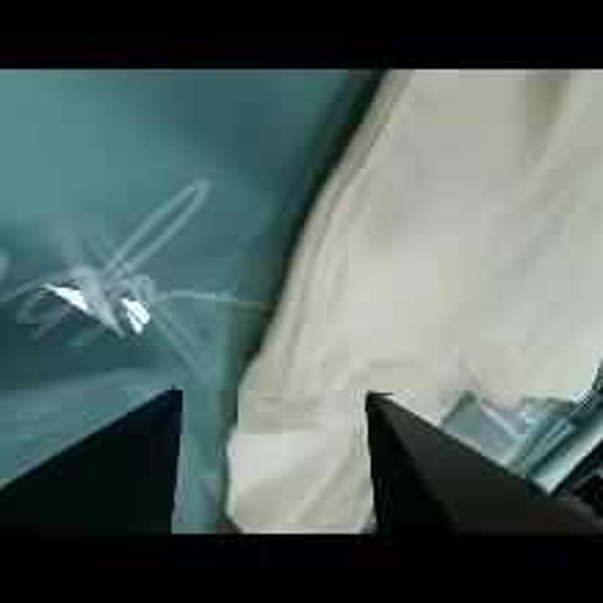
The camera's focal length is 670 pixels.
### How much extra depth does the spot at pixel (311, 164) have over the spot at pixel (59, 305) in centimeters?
2.5 cm

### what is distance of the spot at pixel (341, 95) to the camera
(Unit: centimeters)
15.0 cm

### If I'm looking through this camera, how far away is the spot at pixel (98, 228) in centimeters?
12.7 cm

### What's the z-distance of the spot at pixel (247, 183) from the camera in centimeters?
14.7 cm

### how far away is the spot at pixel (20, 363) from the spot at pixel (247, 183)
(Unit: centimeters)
6.1 cm

